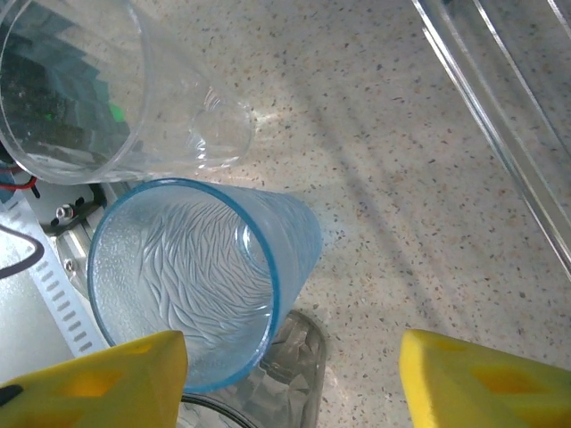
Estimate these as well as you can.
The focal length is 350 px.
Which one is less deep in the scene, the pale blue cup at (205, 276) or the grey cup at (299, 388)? the grey cup
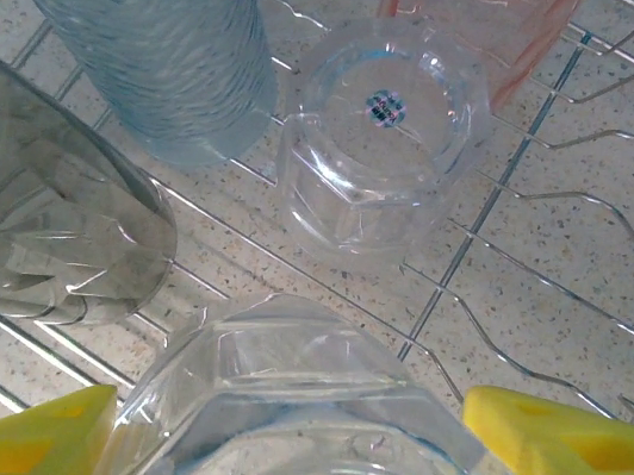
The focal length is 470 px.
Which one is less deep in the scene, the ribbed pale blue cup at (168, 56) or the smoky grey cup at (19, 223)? the smoky grey cup
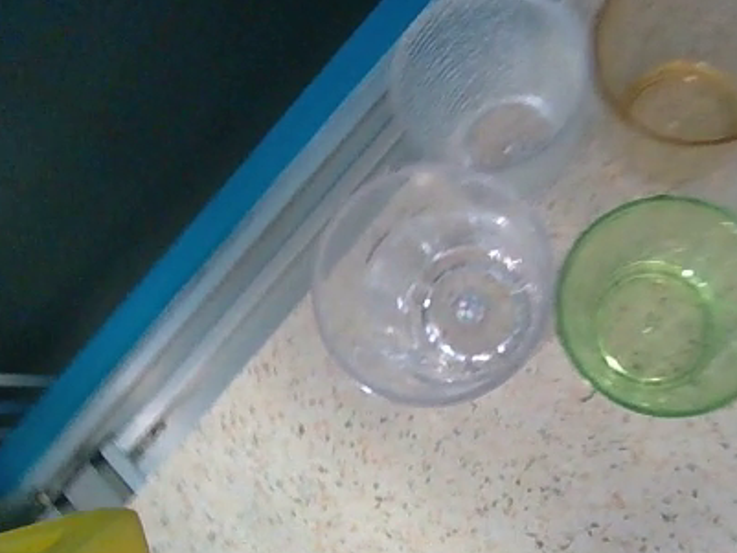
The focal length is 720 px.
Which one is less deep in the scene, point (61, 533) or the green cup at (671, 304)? point (61, 533)
